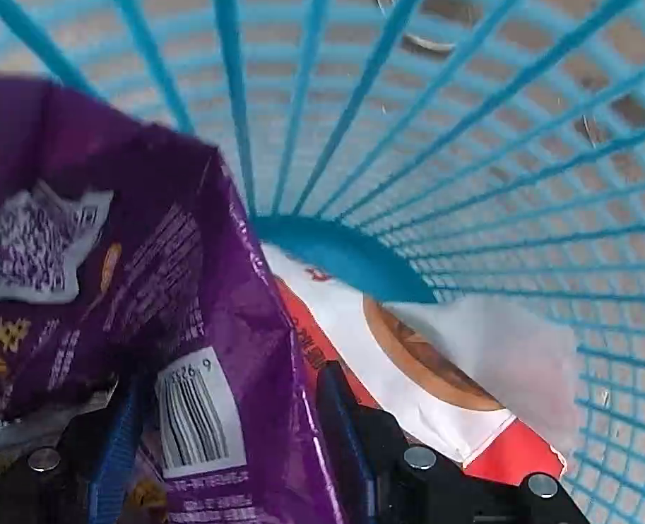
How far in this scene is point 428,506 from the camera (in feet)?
0.203

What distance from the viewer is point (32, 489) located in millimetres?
52

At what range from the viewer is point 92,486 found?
0.195 feet

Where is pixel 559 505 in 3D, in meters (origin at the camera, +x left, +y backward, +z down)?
(-0.046, -0.062, 0.043)

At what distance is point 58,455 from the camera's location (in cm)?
6.2

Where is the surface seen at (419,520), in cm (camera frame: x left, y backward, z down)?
(-1.8, -6.0, 4.1)

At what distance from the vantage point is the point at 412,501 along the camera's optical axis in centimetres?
6.8

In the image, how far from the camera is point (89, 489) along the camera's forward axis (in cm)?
5.9

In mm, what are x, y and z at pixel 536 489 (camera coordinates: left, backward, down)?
(-43, -67, 41)

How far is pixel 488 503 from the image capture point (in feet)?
0.222

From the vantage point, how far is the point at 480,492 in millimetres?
70

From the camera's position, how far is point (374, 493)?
0.070m
